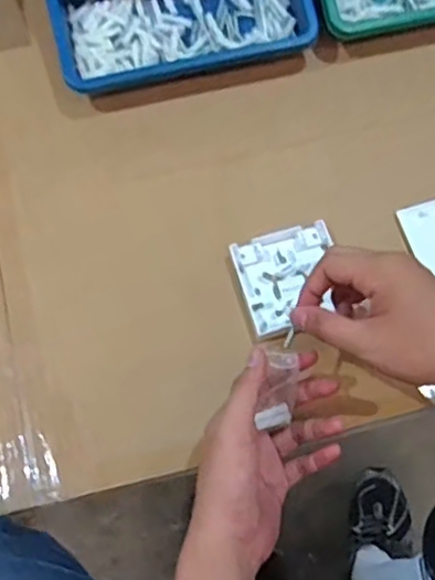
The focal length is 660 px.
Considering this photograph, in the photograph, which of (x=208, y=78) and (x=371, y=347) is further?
(x=208, y=78)

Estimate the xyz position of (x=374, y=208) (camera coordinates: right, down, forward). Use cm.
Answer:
(13.8, -7.1, 58.9)

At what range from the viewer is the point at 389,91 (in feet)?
1.927

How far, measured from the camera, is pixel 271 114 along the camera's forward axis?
624 mm

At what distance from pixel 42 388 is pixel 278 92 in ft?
1.104

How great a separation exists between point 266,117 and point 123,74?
5.45 inches

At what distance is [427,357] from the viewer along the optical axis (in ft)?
1.403

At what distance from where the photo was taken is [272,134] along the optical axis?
2.043ft

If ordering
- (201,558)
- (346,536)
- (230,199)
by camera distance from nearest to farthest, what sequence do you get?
(201,558)
(230,199)
(346,536)

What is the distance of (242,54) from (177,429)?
1.178 feet

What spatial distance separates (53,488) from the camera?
50.8 centimetres

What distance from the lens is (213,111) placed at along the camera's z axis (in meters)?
0.639

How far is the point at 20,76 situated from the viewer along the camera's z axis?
0.669 m

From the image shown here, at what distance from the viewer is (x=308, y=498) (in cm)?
113.7

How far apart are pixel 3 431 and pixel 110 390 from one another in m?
0.094

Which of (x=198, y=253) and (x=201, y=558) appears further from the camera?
(x=198, y=253)

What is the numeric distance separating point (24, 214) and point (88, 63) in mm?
153

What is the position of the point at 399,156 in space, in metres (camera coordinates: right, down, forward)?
(0.159, -0.116, 0.593)

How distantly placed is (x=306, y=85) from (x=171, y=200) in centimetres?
15.8

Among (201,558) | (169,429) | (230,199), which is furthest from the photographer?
(230,199)

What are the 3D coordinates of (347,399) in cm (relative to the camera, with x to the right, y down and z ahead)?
(10.5, 8.8, 52.4)

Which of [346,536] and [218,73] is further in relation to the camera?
[346,536]

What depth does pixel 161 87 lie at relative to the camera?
0.658 metres
